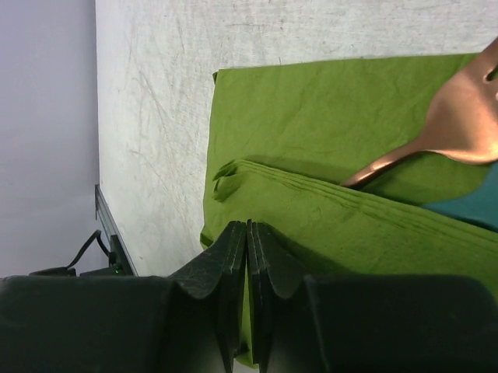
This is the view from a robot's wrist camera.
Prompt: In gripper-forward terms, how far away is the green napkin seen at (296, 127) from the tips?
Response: 2.4 centimetres.

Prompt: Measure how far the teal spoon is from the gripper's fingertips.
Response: 9.5 centimetres.

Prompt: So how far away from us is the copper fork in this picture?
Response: 8.0 centimetres.

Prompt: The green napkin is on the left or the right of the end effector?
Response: Right.

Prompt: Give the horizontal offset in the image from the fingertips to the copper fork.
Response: Right 5.9 centimetres.

